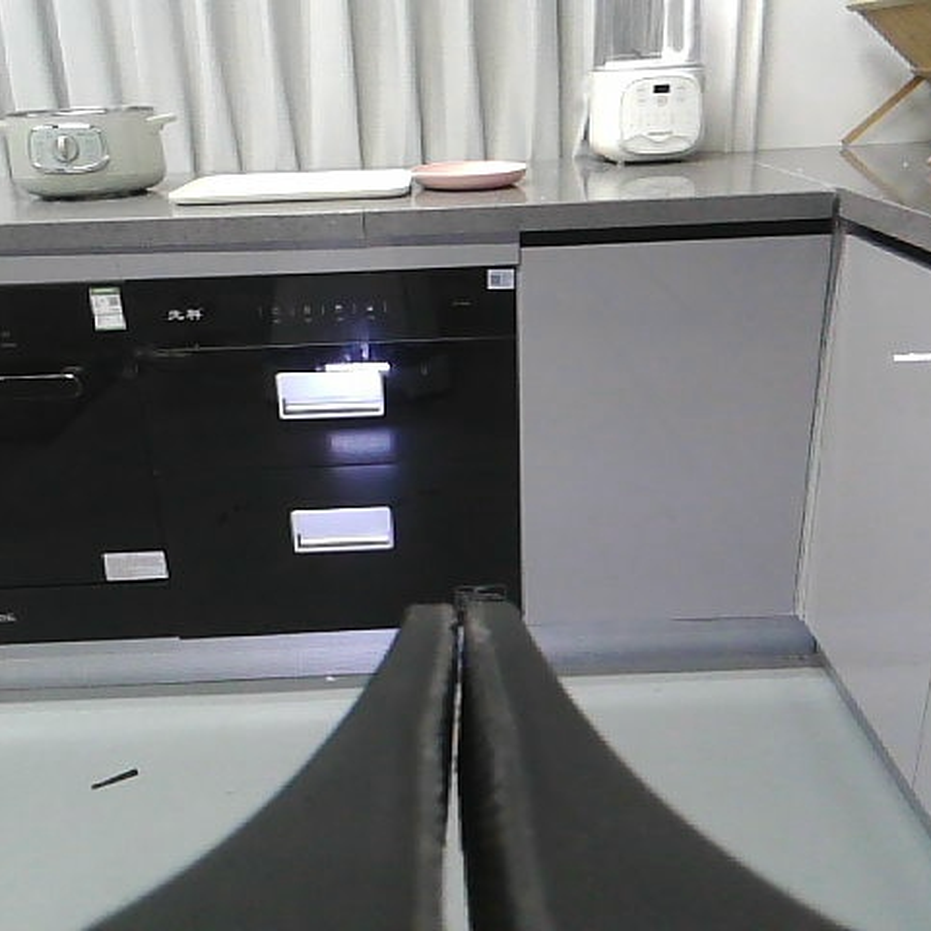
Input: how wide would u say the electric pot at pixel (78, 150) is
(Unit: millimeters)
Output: Somewhere near 137 mm.
